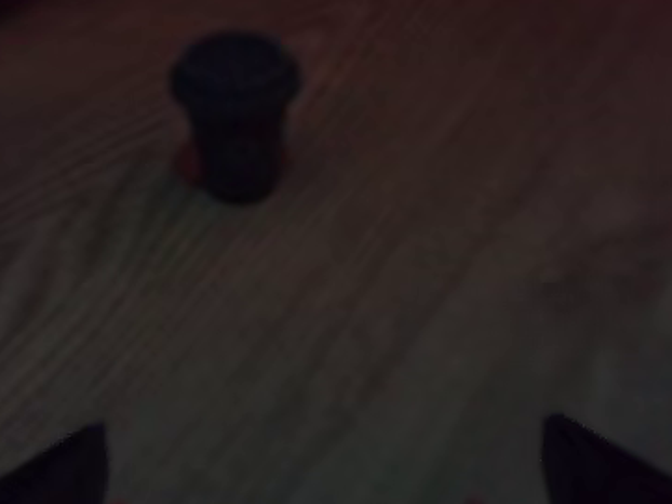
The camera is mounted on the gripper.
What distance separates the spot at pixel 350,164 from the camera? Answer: 259 millimeters
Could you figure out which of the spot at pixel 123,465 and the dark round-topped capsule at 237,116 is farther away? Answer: the dark round-topped capsule at 237,116
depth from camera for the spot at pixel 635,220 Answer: 239 millimeters
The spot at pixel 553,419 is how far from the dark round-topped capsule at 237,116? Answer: 122 millimeters
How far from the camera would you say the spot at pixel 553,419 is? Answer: 131 millimeters
